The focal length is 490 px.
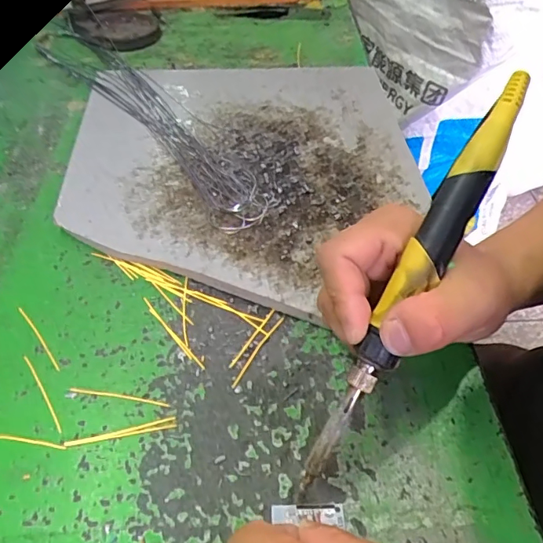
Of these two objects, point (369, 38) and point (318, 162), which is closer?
point (318, 162)

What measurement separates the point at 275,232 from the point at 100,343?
0.13 m

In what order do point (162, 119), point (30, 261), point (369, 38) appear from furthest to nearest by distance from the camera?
1. point (369, 38)
2. point (162, 119)
3. point (30, 261)

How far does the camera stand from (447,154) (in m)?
0.68

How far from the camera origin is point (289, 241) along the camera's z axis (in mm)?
313

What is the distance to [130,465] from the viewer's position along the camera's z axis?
0.758 feet

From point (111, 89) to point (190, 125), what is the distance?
0.10 m

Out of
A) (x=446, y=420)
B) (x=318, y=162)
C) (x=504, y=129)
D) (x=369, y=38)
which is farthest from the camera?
(x=369, y=38)

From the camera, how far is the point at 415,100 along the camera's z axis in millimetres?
591

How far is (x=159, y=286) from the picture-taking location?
11.93 inches

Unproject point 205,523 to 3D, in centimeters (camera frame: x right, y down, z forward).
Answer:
(-2.9, 11.2, 21.6)

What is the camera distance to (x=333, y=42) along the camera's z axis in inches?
20.23

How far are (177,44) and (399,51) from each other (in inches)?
10.19

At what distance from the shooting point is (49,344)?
0.28 m

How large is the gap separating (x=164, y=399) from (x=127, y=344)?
0.138ft

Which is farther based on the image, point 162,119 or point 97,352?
point 162,119

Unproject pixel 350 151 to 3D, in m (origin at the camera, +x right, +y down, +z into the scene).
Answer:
(0.060, -0.091, 0.373)

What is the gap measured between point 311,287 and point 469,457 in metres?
0.12

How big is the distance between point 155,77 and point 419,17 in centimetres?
30.2

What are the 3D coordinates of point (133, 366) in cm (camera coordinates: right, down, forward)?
(-7.6, 5.2, 26.7)

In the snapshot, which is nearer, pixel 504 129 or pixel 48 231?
pixel 504 129

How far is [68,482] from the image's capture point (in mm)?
227

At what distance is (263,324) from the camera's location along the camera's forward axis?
284 mm
